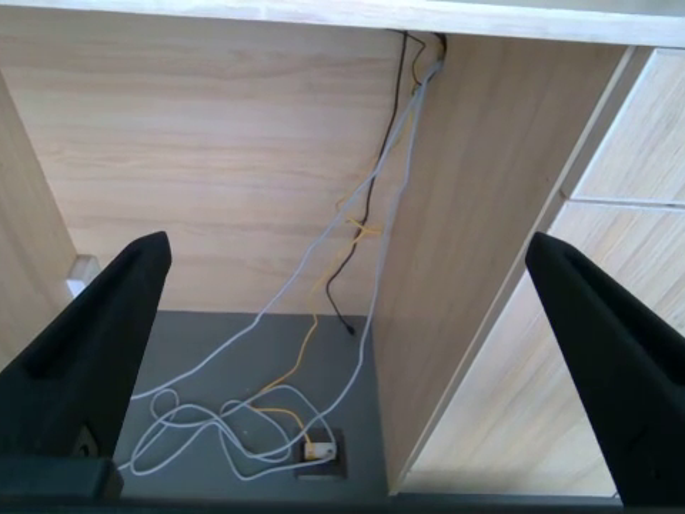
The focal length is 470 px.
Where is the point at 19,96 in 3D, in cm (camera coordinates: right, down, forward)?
(-56.4, -28.1, 81.0)

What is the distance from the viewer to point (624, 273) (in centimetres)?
46.5

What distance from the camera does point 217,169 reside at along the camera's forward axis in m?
0.928

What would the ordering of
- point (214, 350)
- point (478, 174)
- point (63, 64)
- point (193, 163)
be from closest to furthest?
point (478, 174)
point (63, 64)
point (193, 163)
point (214, 350)

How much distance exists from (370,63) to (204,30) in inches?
10.68

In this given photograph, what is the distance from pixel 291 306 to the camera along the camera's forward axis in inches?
47.98

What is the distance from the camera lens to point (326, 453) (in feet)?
3.323

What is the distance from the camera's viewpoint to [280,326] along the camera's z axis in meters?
1.204

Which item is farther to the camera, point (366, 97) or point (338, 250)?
point (338, 250)

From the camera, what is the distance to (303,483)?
97.7 cm

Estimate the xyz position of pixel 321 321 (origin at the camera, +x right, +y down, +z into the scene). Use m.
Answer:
(-0.052, 0.168, 1.219)

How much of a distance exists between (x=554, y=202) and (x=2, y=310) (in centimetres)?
86.8

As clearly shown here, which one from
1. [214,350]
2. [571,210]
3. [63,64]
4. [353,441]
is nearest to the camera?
[571,210]

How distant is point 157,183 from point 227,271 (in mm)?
276

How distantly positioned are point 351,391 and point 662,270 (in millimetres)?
766

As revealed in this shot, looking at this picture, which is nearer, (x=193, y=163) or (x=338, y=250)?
(x=193, y=163)

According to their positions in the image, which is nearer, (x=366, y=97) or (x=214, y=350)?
(x=366, y=97)

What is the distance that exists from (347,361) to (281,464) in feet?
0.924

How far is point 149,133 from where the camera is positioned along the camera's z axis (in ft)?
2.857

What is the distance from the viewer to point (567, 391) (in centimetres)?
63.6

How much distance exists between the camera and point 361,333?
1210 mm

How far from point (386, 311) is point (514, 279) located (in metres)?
0.590

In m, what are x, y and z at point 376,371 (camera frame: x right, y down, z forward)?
(0.081, 0.277, 1.146)
